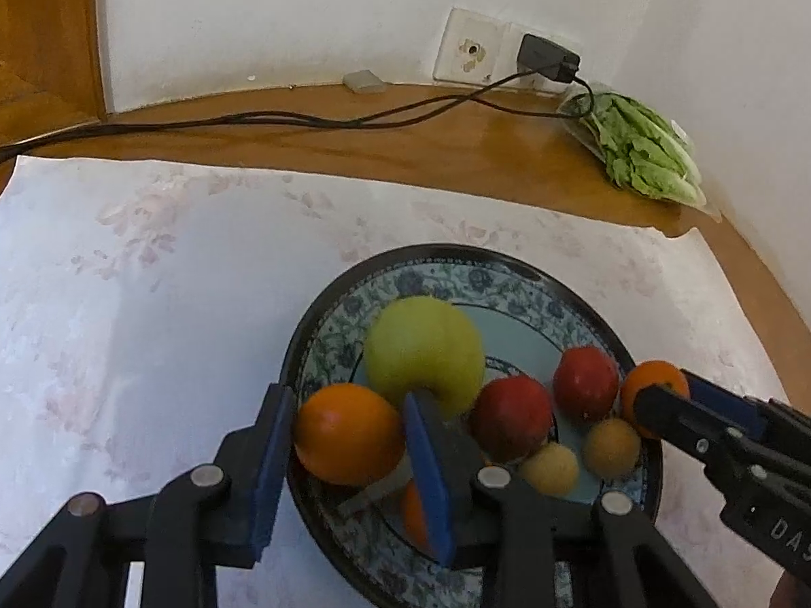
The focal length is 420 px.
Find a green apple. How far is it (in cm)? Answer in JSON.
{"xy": [421, 342], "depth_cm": 13.0}
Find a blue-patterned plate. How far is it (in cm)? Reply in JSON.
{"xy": [526, 314], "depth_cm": 19.8}
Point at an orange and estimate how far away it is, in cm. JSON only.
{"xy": [349, 435], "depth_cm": 11.0}
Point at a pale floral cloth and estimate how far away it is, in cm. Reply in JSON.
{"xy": [115, 318], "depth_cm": 16.0}
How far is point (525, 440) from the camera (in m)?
0.132
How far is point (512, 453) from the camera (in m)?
0.134
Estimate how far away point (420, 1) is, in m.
0.333
